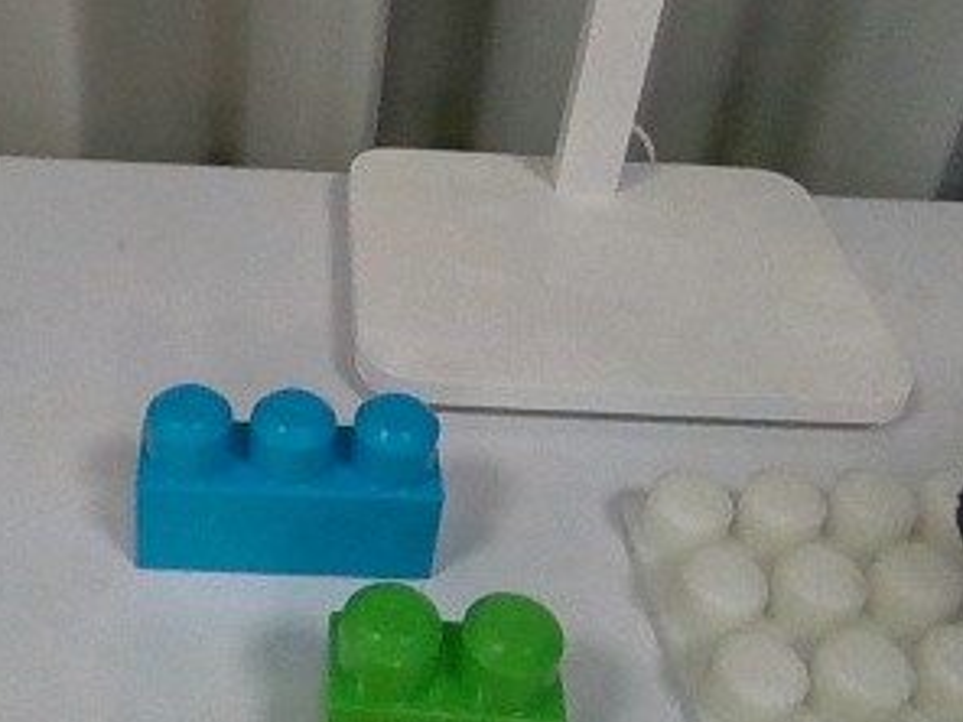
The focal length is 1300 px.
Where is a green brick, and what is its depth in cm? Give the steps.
Location: (440, 707)
Edges: (331, 682), (564, 702)
Size in the image = sqrt((564 - 331)^2 + (702 - 682)^2) = 234 px
Physical size ≈ 6.3 cm
Distance from the camera = focal length * physical size / size in the image = 1300 * 6.3 / 234 = 35.0 cm
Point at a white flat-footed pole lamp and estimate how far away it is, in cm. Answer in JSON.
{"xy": [587, 281], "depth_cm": 55.4}
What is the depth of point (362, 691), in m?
0.34
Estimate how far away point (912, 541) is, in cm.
42.8
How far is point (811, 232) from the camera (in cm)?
59.6
